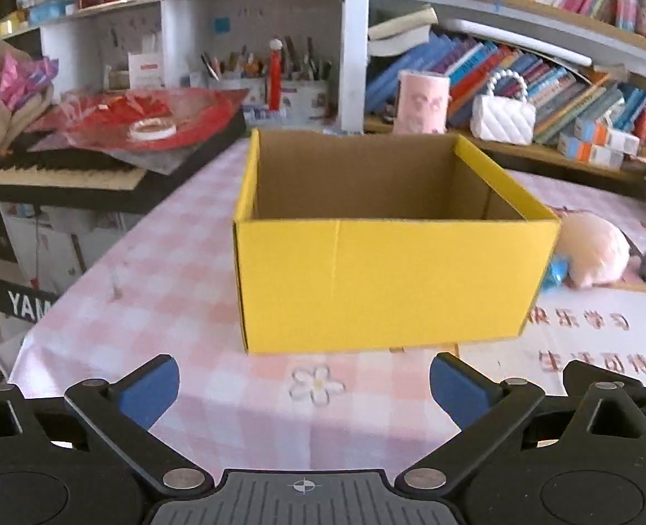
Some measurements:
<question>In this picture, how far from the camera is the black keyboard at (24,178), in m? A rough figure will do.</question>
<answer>0.59</answer>
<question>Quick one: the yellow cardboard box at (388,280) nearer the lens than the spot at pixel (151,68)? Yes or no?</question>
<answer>yes</answer>
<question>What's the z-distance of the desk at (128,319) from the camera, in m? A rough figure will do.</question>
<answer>0.34</answer>
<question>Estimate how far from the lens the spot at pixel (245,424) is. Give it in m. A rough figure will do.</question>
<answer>0.28</answer>
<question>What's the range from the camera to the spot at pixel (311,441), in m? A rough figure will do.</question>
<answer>0.28</answer>
